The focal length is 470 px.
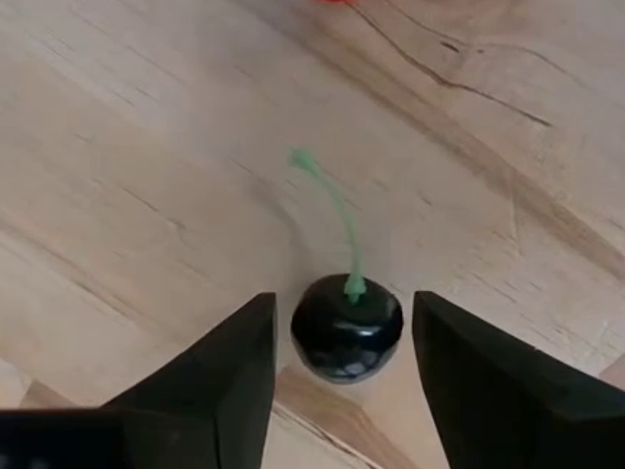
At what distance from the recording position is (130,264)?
0.124m

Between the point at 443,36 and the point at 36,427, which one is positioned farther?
the point at 443,36

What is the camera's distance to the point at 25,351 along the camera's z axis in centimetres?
13.9

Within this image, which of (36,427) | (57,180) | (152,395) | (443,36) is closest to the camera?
(36,427)

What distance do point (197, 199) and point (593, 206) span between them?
3.63 inches

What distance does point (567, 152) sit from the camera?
102 mm

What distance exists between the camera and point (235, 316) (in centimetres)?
9.1

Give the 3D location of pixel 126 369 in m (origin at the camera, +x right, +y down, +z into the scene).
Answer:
(-0.055, 0.040, 0.137)

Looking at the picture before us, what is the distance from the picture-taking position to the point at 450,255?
0.376ft

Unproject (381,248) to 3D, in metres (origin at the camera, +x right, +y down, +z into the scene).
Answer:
(0.017, 0.003, 0.116)

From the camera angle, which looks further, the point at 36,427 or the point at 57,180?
the point at 57,180

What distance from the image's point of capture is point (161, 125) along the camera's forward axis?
109mm

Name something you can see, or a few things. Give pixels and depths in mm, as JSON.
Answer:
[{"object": "green stem", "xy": [356, 284], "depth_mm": 107}, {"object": "dark cherry", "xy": [345, 330], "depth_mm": 102}]

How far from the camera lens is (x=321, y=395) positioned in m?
0.136

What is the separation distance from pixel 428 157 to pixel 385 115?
0.045ft

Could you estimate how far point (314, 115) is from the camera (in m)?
0.105

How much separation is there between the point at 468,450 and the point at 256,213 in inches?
2.68
